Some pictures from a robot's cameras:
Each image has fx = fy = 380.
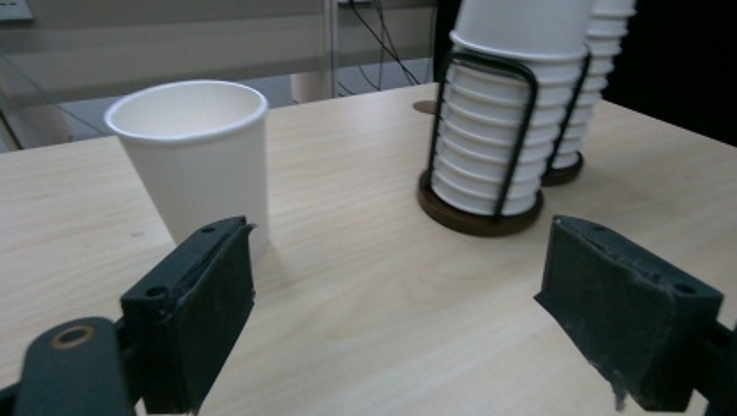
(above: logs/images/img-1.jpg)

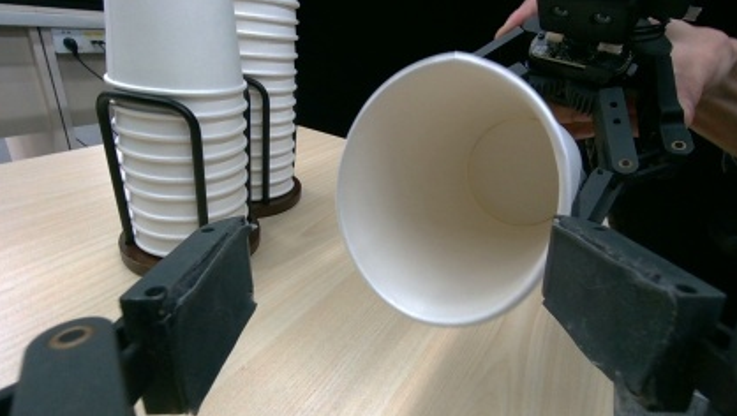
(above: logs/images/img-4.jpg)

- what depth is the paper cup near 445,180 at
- 19.6 cm.
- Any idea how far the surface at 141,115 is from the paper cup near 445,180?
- 18.7 cm.
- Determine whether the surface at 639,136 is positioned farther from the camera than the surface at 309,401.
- No.
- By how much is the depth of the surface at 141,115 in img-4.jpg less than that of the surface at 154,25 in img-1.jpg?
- 106.5 cm.
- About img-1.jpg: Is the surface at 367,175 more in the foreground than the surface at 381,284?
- No.
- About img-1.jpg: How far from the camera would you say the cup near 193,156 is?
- 19.5 cm.
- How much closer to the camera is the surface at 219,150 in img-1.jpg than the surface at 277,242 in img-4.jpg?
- 13.5 cm.
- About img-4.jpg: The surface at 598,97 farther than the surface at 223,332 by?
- 10.0 cm.
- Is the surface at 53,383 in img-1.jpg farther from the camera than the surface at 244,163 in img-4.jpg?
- No.
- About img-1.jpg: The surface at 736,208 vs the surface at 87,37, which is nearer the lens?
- The surface at 736,208.
